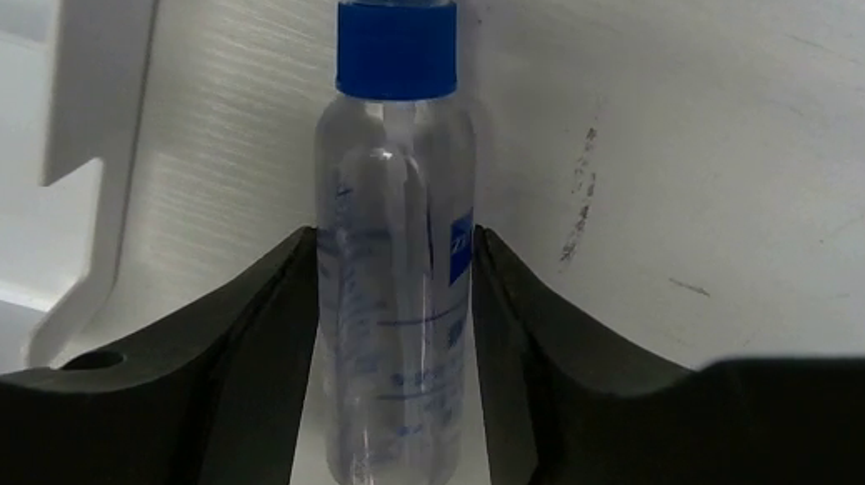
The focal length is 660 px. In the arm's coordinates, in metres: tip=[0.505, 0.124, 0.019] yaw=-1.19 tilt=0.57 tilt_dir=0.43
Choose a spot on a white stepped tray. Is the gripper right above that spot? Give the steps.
White stepped tray: pixel (115, 10)
Where the gripper would land: (396, 242)
Gap right in the picture ≈ -0.050 m
Gap up in the picture ≈ 0.053 m
Picture right, in the arm's axes = (cos(yaw), sin(yaw)) = (cos(-1.19), sin(-1.19)) = (0.372, -0.928)
Picture up, in the arm's axes = (-sin(yaw), cos(yaw)) = (0.928, 0.372)
Move = gap right × picture right + gap up × picture up = -0.050 × (0.372, -0.928) + 0.053 × (0.928, 0.372) = (0.031, 0.066) m
New position = tip + move = (0.505, 0.124) + (0.031, 0.066) = (0.536, 0.190) m
Length of the move = √(0.031² + 0.066²) = 0.073 m
Lined up (within 0.02 m)? 0.073 ≥ 0.02, so no
